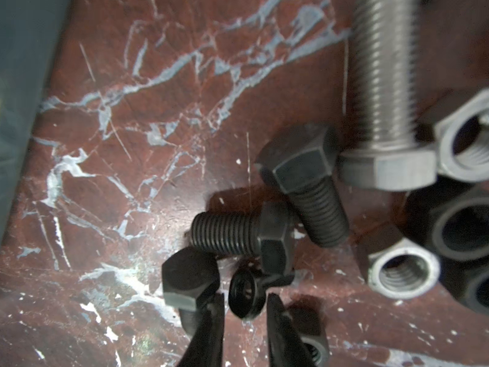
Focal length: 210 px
(1) If your gaze crosses the photo side to side and lands on the long bolt at (x=383, y=79) earlier than the black bolts at (x=227, y=235), which edge is it heading toward, right or left?
[A] right [B] left
Solution: B
(2) Which side of the long bolt at (x=383, y=79) is the inner side, facing the black bolts at (x=227, y=235), in the image, right or left?
[A] right [B] left
Solution: B
